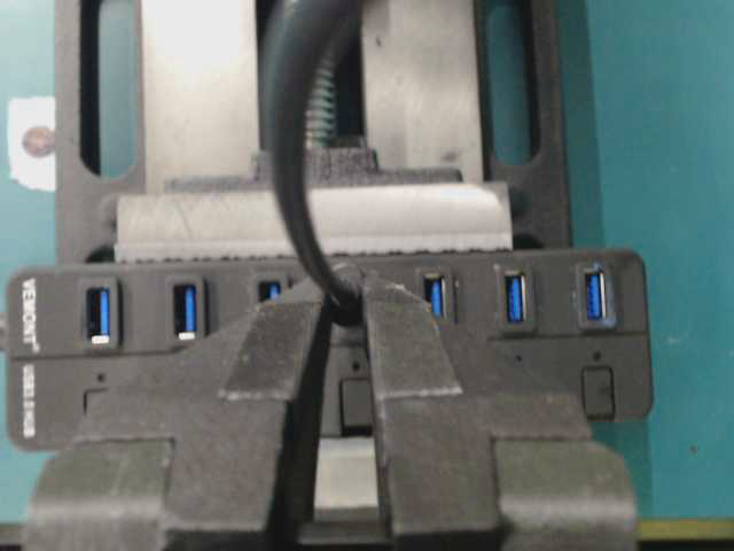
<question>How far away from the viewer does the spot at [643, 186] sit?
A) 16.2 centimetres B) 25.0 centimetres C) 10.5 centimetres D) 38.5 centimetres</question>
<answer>B)</answer>
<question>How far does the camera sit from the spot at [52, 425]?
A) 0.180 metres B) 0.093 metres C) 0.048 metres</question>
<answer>A)</answer>
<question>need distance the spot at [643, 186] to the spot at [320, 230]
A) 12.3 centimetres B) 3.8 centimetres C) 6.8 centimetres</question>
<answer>A)</answer>
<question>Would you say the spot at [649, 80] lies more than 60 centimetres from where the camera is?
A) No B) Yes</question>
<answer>A)</answer>
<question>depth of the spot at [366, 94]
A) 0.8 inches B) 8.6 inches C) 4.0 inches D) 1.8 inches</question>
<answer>B)</answer>
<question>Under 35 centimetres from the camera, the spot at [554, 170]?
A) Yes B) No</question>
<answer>A)</answer>
